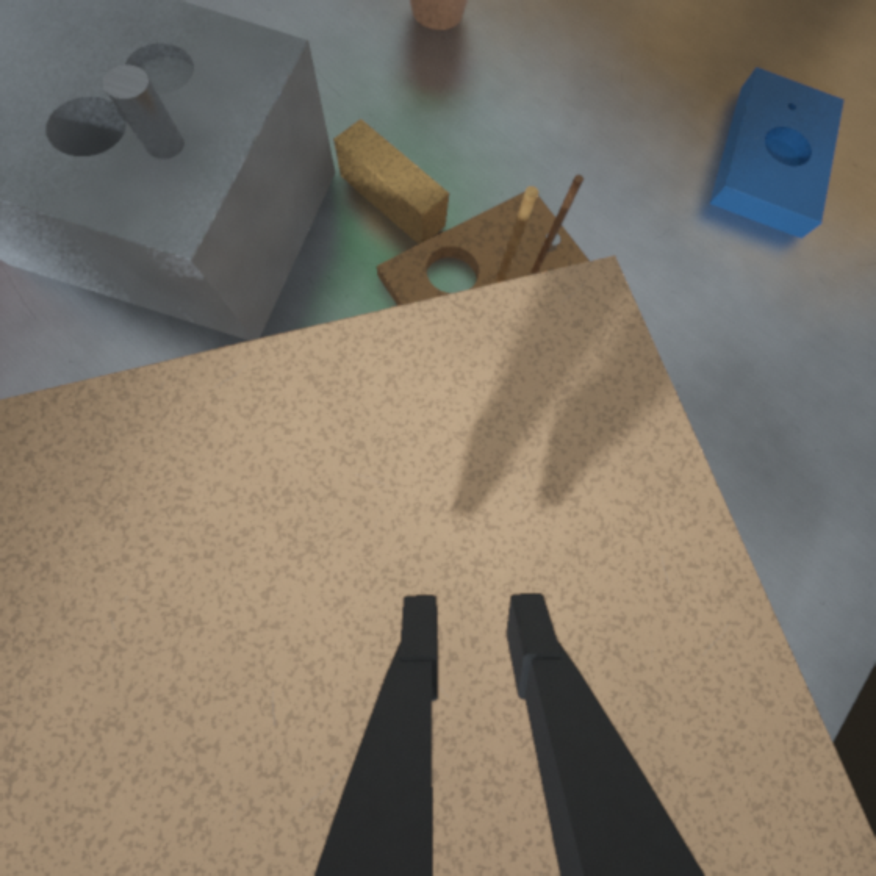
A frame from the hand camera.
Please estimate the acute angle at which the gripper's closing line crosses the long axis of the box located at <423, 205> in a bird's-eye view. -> About 44 deg
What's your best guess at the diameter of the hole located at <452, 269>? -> About 31 millimetres
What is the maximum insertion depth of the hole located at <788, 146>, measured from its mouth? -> About 9 millimetres
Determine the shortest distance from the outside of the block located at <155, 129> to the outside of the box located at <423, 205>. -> About 4 millimetres
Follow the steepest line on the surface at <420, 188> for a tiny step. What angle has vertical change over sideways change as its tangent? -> About 0 deg
